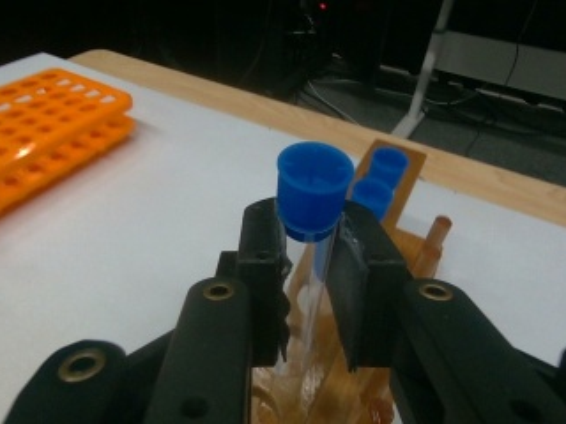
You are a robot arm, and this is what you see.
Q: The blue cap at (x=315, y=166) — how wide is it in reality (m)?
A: Approximately 0.012 meters.
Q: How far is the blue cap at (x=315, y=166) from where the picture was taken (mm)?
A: Estimated at 70 millimeters.
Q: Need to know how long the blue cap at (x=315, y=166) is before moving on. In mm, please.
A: Estimated 19 millimeters.
